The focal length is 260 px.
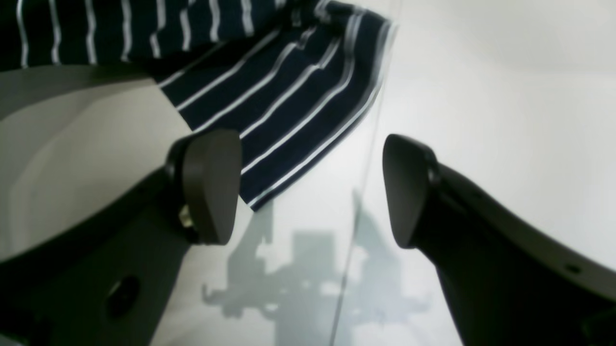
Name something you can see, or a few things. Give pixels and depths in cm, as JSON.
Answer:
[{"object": "striped sleeve", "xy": [288, 110], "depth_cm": 22.2}]

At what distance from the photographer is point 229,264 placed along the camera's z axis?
222 mm

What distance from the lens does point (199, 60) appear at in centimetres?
23.0

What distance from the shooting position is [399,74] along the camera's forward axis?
0.714 ft

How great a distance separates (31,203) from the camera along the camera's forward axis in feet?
0.779

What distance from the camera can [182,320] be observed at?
22.4 centimetres

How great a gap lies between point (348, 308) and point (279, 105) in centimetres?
17.7

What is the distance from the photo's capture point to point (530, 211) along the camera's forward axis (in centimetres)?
20.5

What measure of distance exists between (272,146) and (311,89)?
0.190 ft

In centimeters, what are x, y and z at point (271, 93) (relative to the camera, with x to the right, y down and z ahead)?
(-3.2, -6.8, 22.5)

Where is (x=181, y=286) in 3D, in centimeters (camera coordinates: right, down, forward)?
(-10.9, 9.7, 22.5)

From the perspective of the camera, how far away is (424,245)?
0.083 m

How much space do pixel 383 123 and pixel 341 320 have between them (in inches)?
6.44

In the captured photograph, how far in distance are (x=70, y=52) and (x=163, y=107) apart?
0.101 metres

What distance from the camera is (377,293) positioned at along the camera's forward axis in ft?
0.693
